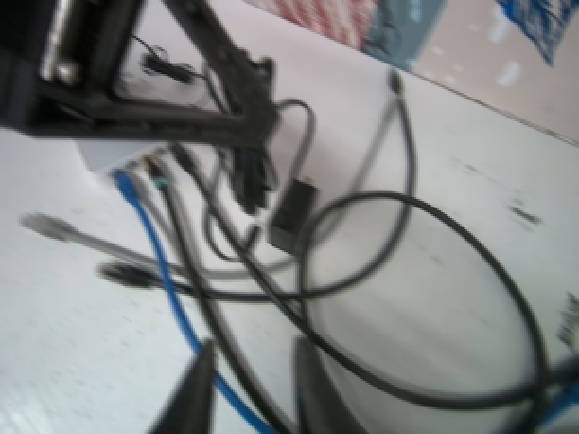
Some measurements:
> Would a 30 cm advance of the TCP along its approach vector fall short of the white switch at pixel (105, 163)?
no
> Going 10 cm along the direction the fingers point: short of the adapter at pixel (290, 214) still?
yes
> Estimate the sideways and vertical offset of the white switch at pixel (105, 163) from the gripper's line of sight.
13.9 cm left / 0.9 cm up
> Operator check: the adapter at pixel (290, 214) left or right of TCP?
right
